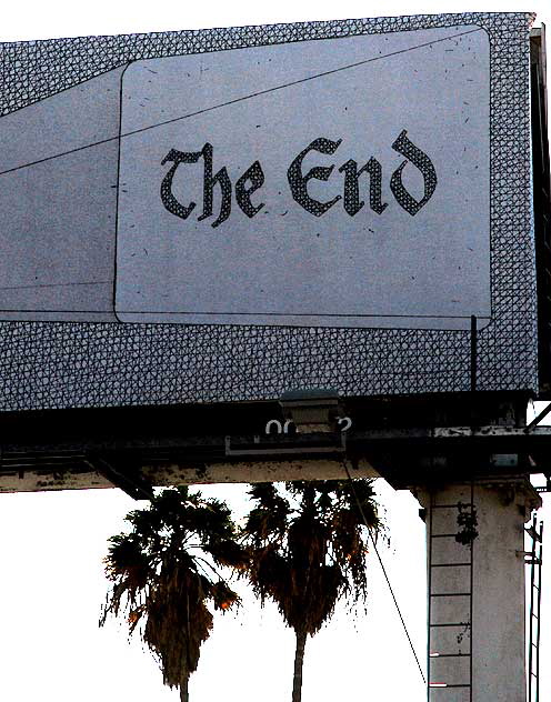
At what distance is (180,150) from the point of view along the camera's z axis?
99.6 ft

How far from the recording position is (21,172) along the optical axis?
1209 inches

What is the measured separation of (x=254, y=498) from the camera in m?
38.0

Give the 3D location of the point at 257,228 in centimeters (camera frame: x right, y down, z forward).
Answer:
(-24, -159, 2995)

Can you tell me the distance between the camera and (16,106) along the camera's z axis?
31031mm

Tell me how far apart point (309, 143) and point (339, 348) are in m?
2.75

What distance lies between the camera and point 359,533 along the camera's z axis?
37344 millimetres

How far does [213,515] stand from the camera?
3772 cm

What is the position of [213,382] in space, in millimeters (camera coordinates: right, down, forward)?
(-791, 406, 29578)

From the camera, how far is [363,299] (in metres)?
29.4

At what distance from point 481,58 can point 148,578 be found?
11.5 metres

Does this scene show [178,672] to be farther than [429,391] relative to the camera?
Yes

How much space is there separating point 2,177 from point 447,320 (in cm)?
632

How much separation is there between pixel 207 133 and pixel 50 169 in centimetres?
216

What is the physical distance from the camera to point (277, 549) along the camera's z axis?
37562 mm

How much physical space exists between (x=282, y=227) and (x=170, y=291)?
1684 millimetres

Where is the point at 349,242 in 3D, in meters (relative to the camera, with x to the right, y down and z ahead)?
(0.95, -1.39, 29.61)

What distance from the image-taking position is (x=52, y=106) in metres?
30.9

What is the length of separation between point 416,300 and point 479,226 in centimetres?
125

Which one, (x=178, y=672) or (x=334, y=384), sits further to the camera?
(x=178, y=672)

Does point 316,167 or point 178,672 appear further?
point 178,672
